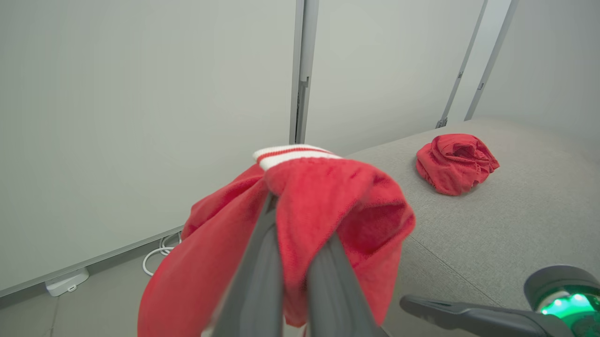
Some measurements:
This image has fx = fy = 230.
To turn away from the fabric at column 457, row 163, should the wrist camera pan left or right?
left
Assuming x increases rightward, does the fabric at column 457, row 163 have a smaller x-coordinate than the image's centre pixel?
no
